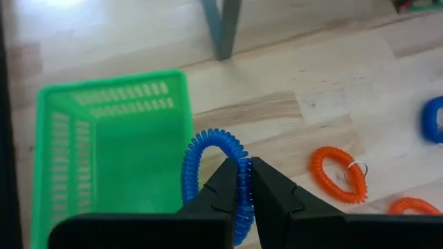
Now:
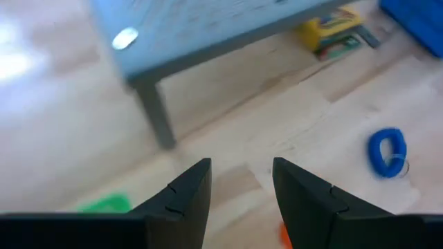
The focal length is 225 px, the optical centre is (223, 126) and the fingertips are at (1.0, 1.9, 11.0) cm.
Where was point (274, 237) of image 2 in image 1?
[303, 162]
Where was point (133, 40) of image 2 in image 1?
out of view
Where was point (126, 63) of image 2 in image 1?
out of view
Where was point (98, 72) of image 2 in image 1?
out of view
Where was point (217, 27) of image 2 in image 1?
out of view
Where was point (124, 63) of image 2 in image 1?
out of view
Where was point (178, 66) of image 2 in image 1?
out of view
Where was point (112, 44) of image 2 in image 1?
out of view
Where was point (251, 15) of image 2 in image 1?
out of view
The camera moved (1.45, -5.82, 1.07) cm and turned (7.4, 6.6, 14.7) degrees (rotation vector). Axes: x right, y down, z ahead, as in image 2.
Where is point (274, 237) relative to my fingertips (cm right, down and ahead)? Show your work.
In image 1: (303, 162)
Lens distortion: small
With the camera's turn undone = (303, 162) rotated by (-7.4, -6.6, -14.7) degrees = (287, 172)
Shift in y = 172 − 237 = -65 px
Pixels from centre = 172 − 126 = 46 px
Depth = (focal length × move down − pixels from centre × move ahead) ÷ shift = (225 × (-5.82) − 46 × 1.07) ÷ (-65) = (-1309.5 − 49.22) ÷ (-65) = -1358.72 ÷ (-65) = 20.9 cm
Right of the camera = (x − centre x) × depth ÷ focal length = (274 − 223) × 20.9 ÷ 225 = 4.7 cm
Down from the camera = (y − centre y) × depth ÷ focal length = (237 − 126) × 20.9 ÷ 225 = 10.3 cm
From the fingertips = (right, down, depth) − fingertips = (4.7, 10.3, 20.9) − (1.0, 1.9, 11.0) = (3.7, 8.4, 9.9) cm
Is that point where the fingertips would close? no
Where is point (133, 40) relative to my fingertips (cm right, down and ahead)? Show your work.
In image 1: out of view, so can't triangulate
Estimated depth ≈ 11.7 cm
Right of the camera = (x − centre x) × depth ÷ focal length = (133 − 223) × 11.7 ÷ 225 = -4.7 cm
Down from the camera = (y − centre y) × depth ÷ focal length = (40 − 126) × 11.7 ÷ 225 = -4.5 cm
From the fingertips = (right, down, depth) − fingertips = (-4.7, -4.5, 11.7) − (1.0, 1.9, 11.0) = (-5.7, -6.4, 0.7) cm
Is that point where the fingertips would close? no
